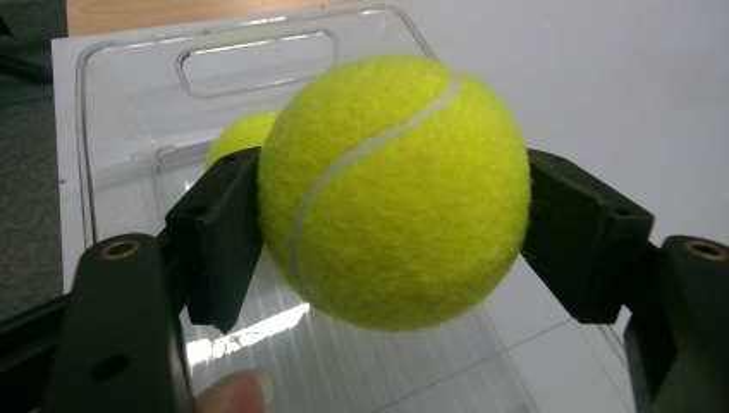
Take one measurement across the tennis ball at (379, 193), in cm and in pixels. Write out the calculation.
Actual span ~ 6.6 cm
Opposite edges: (258, 193), (528, 193)
Span in the image = 528 - 258 = 270 px
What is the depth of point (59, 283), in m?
0.82
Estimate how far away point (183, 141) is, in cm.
23.8
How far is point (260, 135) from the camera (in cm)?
16.8
